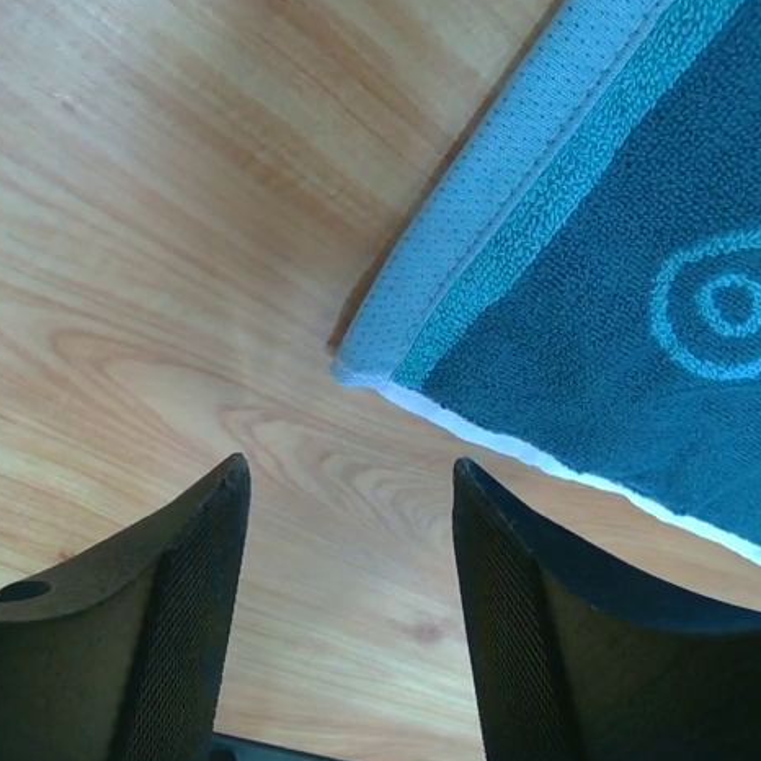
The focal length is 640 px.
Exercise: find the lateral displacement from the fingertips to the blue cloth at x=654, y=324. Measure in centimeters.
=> Right by 7.3 cm
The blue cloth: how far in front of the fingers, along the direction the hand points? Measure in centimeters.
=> ~3.0 cm
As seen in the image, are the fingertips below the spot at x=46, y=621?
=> No
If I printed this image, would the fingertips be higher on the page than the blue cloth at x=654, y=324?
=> No
